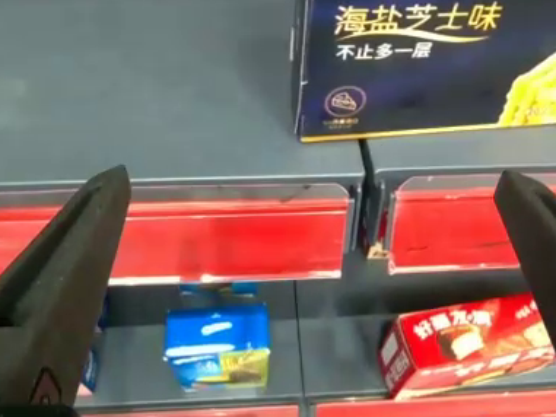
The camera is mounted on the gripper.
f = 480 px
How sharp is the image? It is somewhat soft and blurry, though the large print is still readable.
Guess how far the navy box seen at (504, 31) is from the lens. Tell me briefly. Depth: 17.0 centimetres.
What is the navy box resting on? The upper grey shelf
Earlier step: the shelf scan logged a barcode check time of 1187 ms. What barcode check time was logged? 1187 ms
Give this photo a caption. A gripper reaches toward store shelves holding a few packaged snacks.
